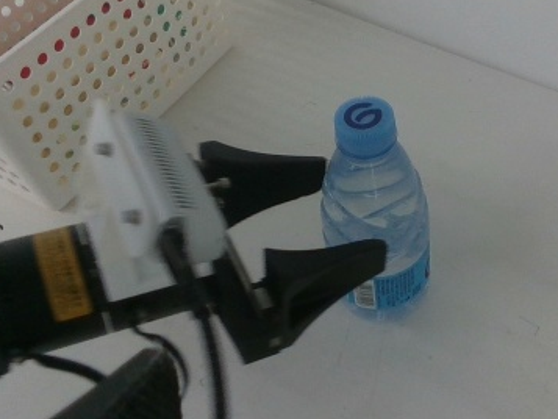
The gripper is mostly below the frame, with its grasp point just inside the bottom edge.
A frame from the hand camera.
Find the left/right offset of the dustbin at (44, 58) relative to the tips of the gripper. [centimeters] 22 cm to the left
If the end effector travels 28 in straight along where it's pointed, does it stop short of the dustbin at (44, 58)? No
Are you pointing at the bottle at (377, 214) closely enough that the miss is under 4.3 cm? No
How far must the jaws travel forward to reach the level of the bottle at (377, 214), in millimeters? 261 mm
